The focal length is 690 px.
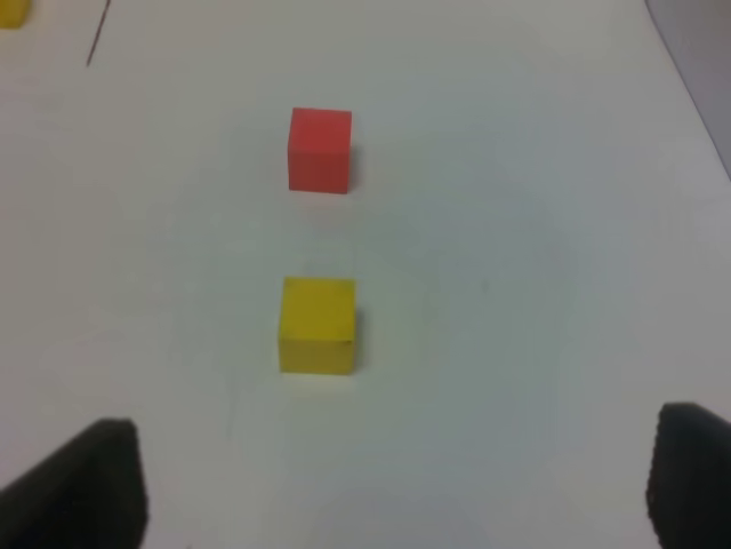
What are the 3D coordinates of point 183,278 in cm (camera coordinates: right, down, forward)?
(-11.4, 0.2, 43.0)

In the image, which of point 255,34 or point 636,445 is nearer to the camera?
point 636,445

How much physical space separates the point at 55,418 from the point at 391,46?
396mm

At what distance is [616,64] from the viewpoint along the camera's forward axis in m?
0.60

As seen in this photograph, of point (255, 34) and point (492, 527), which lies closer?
point (492, 527)

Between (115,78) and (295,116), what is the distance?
17.0 centimetres

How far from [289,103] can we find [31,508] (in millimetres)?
480

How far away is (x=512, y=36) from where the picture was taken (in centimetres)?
61.4

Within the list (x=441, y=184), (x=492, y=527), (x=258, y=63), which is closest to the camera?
(x=492, y=527)

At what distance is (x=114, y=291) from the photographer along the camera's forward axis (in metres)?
0.42

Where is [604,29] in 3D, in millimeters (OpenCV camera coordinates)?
(213, -221, 631)

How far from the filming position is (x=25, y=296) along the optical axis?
41.4 cm

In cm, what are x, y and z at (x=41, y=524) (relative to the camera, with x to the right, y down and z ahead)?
(-4.0, 3.1, 8.7)

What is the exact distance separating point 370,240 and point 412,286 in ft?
0.15

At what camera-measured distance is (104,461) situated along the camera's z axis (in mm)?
103

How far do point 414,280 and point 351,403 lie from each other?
9.5 cm

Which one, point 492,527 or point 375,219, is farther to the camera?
point 375,219

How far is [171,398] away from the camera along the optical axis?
1.245 feet

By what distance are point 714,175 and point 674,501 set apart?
47.1cm

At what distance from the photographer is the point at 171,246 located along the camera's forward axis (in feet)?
1.46

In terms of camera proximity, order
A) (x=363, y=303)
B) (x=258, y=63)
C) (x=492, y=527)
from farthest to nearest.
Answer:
(x=258, y=63)
(x=363, y=303)
(x=492, y=527)

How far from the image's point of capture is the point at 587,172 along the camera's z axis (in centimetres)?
51.4

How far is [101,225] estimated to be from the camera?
0.45 m
